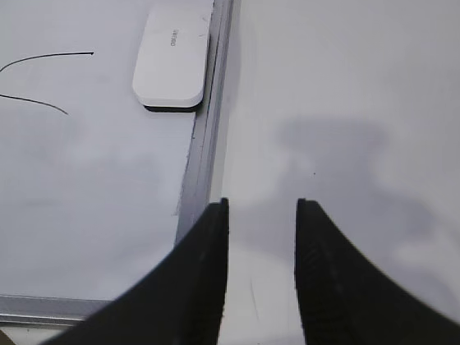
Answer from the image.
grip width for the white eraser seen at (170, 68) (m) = 0.061
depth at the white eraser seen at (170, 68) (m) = 0.359
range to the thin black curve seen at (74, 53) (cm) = 40.6
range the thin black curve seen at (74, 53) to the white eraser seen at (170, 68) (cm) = 11.9
